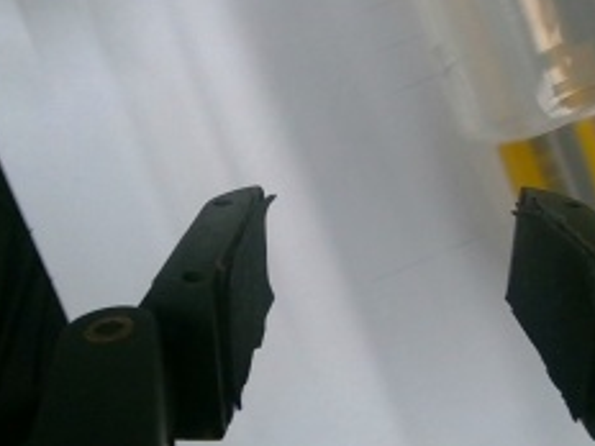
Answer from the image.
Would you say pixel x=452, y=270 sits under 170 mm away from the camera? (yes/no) no
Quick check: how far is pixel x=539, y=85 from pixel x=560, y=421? 257 mm
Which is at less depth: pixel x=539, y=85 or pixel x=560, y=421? pixel x=539, y=85
